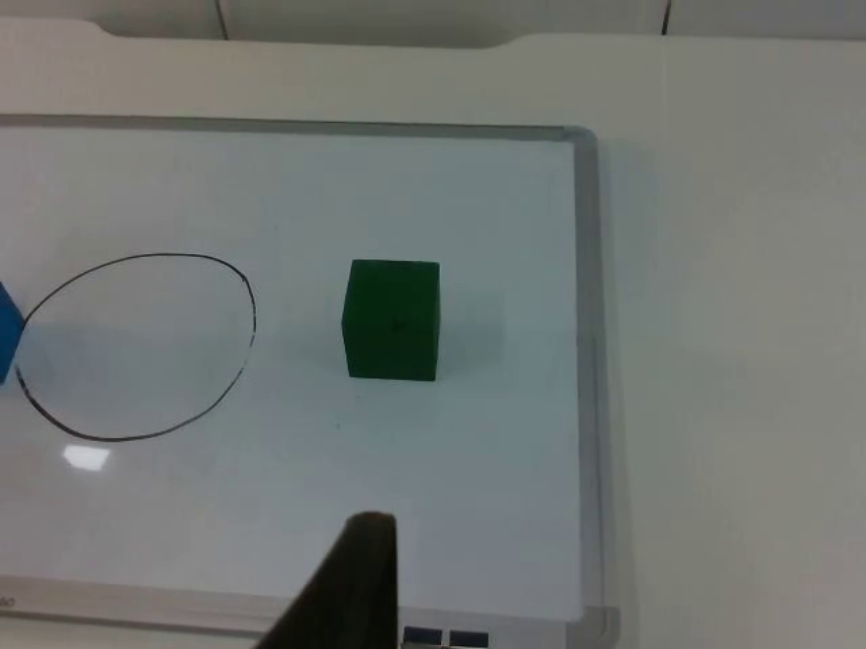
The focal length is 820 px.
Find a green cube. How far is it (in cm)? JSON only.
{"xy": [393, 319], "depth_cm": 42.4}
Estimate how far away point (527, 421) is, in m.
0.44
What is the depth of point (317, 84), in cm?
66.7
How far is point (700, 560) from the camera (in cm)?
39.3
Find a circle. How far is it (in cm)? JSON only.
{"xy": [135, 345], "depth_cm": 49.1}
